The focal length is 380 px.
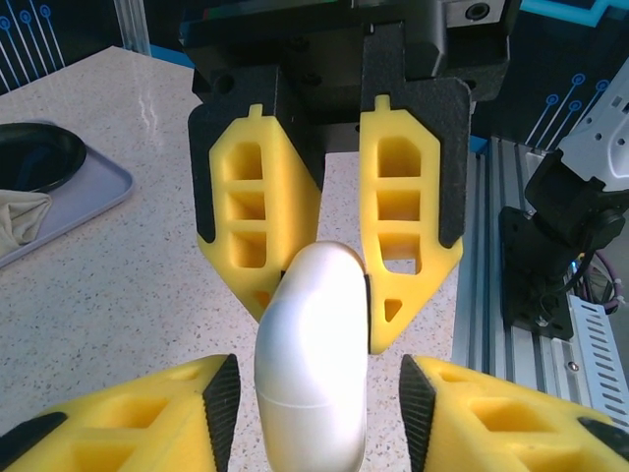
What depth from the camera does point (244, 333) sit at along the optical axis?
35.4cm

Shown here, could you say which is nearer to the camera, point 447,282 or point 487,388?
point 487,388

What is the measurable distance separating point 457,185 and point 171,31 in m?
0.847

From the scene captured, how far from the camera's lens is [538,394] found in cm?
6.7

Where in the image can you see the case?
(313,354)

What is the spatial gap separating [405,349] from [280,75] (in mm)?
317

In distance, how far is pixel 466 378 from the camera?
0.243 feet

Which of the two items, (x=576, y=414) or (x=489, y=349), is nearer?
(x=576, y=414)

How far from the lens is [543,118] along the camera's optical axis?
63.9 centimetres

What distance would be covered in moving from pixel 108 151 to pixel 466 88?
53.6 cm

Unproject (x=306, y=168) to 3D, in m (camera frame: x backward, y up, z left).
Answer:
(-0.127, 0.022, 0.003)

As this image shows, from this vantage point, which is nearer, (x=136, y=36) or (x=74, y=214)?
(x=74, y=214)

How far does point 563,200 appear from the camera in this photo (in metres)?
0.365

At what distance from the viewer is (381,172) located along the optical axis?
0.322ft

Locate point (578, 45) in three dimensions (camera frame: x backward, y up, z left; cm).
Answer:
(-56.1, 28.1, -39.1)

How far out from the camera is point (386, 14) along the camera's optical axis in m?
0.090

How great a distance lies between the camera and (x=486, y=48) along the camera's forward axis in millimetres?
110
